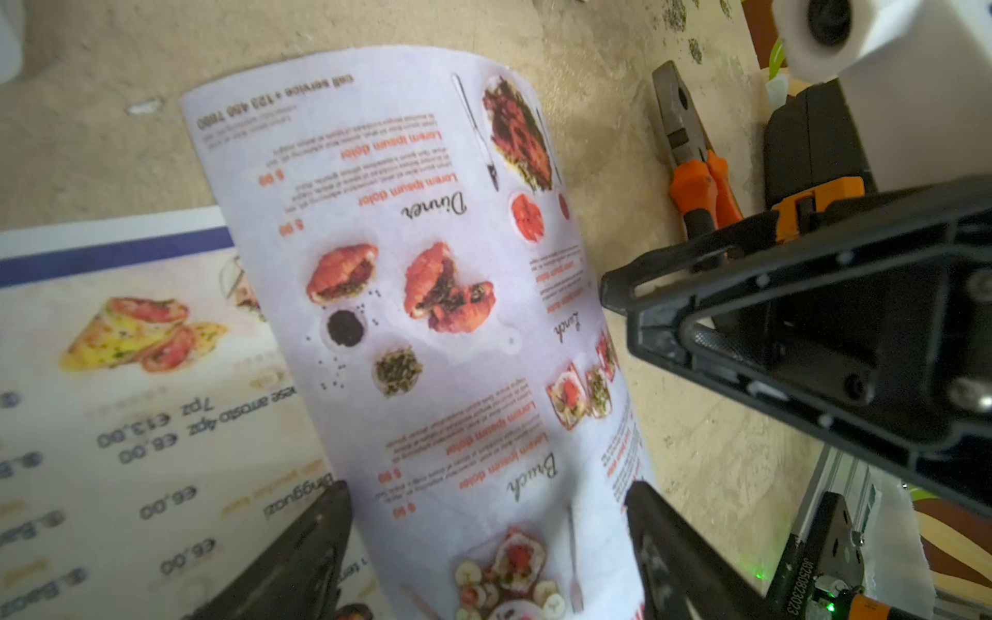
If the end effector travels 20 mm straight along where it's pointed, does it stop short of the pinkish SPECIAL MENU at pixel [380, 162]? Yes.
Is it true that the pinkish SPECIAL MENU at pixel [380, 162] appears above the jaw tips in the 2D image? Yes.
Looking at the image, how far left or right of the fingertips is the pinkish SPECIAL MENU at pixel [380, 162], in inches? Probably 1.3 in left.
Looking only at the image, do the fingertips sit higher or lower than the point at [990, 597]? The fingertips are higher in the image.
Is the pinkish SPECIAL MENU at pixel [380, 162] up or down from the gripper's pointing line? Move up.
